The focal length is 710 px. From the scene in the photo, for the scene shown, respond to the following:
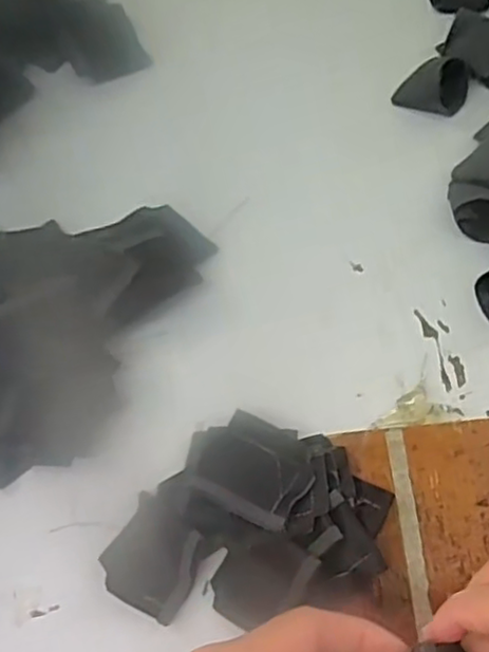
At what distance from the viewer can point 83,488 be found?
1.278ft

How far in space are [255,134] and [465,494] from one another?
0.856 ft

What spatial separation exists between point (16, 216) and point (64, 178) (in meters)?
0.04

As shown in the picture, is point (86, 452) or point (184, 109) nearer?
point (86, 452)

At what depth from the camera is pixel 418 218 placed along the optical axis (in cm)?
43.5

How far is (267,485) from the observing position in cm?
35.1

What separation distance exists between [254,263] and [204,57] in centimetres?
15.0

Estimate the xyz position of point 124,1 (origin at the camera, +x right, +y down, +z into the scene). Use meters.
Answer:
(-0.070, -0.197, 0.526)

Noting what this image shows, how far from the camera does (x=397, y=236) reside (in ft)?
1.42

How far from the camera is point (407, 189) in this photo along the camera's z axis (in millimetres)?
444

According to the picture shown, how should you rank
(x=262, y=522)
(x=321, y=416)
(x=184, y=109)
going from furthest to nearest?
(x=184, y=109), (x=321, y=416), (x=262, y=522)

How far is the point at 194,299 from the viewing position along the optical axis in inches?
16.80

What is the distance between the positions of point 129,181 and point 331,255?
13.4 cm

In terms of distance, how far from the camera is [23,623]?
363mm

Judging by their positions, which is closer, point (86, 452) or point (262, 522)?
point (262, 522)

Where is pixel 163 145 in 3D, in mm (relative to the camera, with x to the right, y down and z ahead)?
(-46, -105, 489)

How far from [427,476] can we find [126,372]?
17.5 cm

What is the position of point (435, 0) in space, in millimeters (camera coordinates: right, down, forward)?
(127, -203, 497)

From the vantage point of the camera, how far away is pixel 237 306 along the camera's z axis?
425mm

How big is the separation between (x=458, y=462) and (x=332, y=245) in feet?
0.50

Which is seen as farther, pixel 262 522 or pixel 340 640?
pixel 262 522

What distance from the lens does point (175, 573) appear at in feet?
1.16

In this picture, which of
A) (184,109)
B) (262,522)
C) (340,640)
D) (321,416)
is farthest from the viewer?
(184,109)
